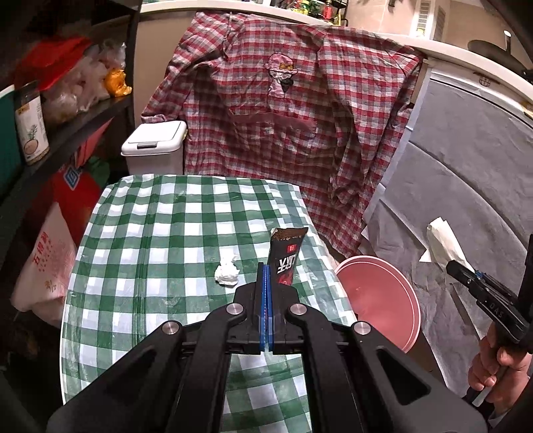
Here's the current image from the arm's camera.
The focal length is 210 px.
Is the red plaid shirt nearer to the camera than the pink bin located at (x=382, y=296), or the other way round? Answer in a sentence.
The pink bin is closer to the camera.

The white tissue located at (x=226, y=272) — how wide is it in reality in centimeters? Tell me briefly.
Around 3 centimeters, I'd say.

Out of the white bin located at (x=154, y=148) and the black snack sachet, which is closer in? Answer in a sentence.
That's the black snack sachet.

